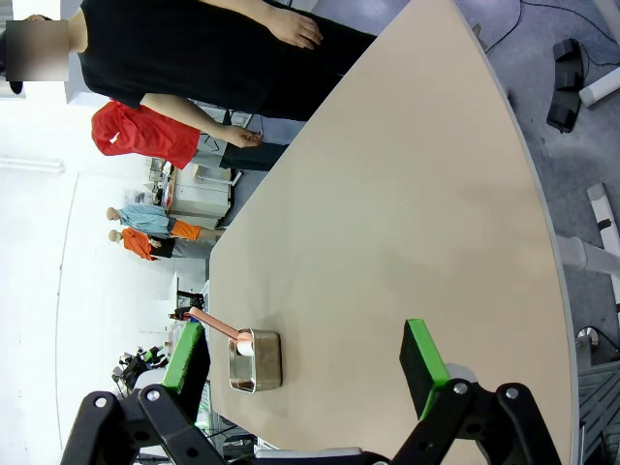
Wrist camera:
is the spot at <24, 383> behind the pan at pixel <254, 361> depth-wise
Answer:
Yep.
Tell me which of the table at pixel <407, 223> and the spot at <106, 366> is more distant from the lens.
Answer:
The spot at <106, 366>.
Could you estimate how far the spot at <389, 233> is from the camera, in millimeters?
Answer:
393 millimeters.
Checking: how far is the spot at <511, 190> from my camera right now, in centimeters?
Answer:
25.5 centimeters.
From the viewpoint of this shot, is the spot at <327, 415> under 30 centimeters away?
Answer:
Nope.
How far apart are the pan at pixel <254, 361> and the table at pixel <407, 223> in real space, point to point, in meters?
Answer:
0.382 meters.
